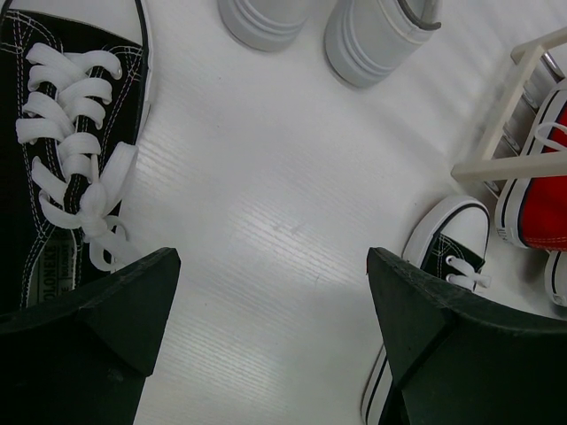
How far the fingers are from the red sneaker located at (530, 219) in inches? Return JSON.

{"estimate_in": 12}

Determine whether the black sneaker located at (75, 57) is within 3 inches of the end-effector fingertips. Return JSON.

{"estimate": false}

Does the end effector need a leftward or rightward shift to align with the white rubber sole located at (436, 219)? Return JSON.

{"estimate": "right"}

